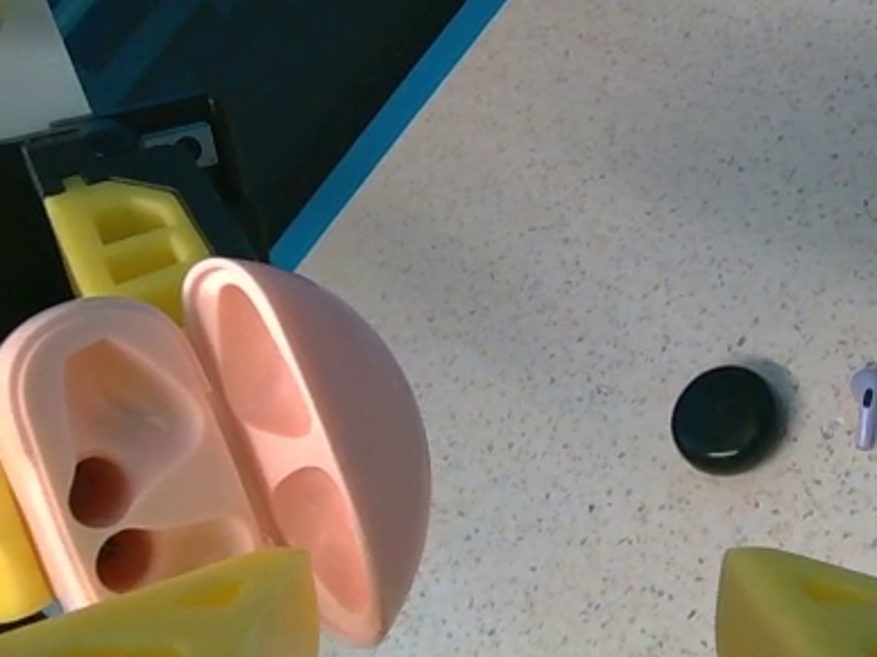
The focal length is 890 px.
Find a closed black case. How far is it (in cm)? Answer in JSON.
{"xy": [726, 417], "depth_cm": 37.7}
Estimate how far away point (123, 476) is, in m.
0.105
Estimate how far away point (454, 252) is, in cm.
59.3
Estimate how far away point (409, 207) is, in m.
0.662
